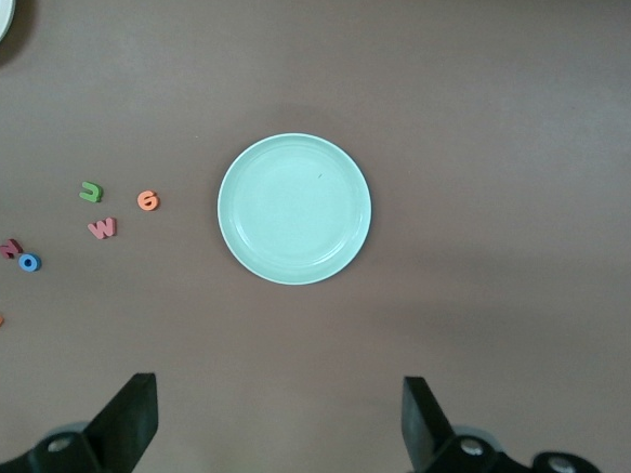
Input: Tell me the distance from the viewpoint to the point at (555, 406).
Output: 24.7 in.
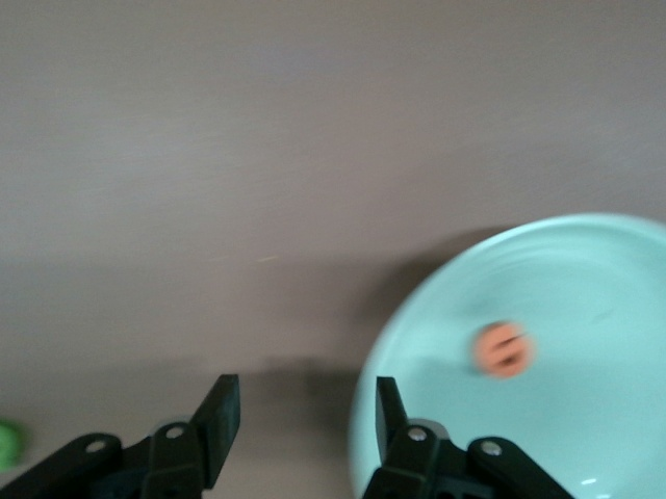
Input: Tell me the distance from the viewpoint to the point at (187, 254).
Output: 7.7 in.
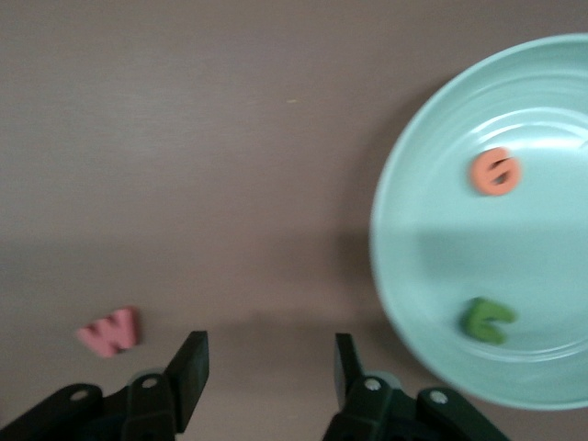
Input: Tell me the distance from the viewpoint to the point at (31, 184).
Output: 8.6 in.
